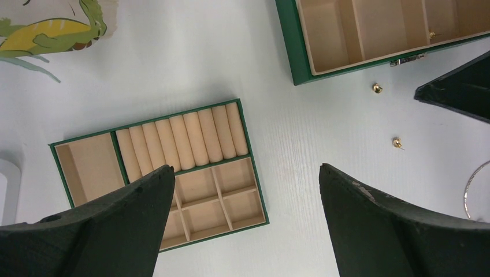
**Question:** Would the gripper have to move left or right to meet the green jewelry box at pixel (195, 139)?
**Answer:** Pretty sure it's left.

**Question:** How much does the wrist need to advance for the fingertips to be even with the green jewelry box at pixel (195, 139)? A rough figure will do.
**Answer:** Around 10 centimetres forward.

